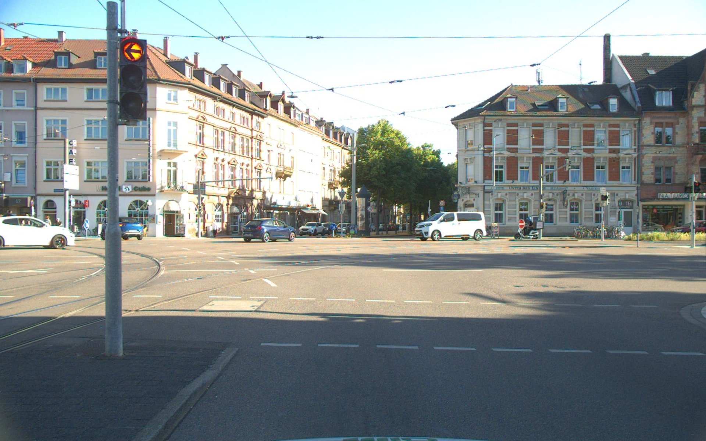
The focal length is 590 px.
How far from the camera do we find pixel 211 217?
63.4m

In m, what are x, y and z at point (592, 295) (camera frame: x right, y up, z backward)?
(4.72, -1.52, -12.01)

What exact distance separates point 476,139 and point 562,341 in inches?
2058

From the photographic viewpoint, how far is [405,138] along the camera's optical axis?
69.7 meters

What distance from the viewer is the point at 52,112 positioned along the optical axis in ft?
187

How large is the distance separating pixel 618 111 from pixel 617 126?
1.37 m

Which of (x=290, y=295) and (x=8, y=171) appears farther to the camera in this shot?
(x=8, y=171)

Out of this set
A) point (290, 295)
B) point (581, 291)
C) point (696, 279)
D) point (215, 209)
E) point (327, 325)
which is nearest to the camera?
point (327, 325)

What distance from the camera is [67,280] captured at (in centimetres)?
1356

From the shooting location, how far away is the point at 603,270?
56.7 ft

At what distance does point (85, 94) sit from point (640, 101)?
54.1m

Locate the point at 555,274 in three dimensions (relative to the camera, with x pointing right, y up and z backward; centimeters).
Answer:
(528, -148, -1593)

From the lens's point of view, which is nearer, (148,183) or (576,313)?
(576,313)

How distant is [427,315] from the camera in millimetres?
9215

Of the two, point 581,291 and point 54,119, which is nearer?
point 581,291

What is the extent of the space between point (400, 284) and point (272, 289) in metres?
2.99

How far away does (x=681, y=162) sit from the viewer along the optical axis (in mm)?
58175

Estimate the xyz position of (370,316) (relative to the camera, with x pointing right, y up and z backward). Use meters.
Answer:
(0.17, -1.43, -8.92)

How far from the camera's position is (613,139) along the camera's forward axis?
58.2 metres

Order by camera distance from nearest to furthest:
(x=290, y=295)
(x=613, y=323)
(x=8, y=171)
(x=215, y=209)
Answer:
1. (x=613, y=323)
2. (x=290, y=295)
3. (x=8, y=171)
4. (x=215, y=209)

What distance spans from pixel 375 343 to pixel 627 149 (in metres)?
57.6

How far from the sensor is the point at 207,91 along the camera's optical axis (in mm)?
61236

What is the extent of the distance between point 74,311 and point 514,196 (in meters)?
52.7
